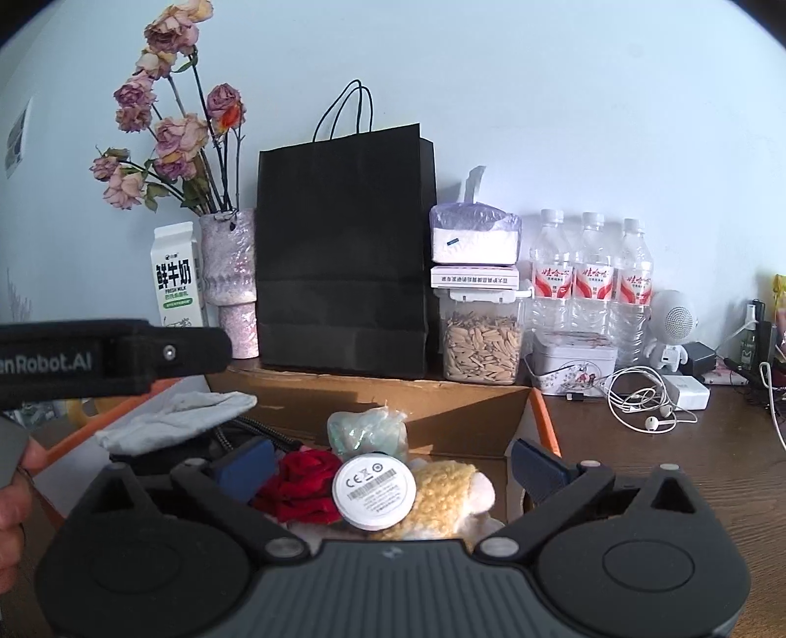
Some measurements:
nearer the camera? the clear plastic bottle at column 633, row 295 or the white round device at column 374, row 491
The white round device sits closer.
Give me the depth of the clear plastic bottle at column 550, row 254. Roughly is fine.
The depth is 459 mm.
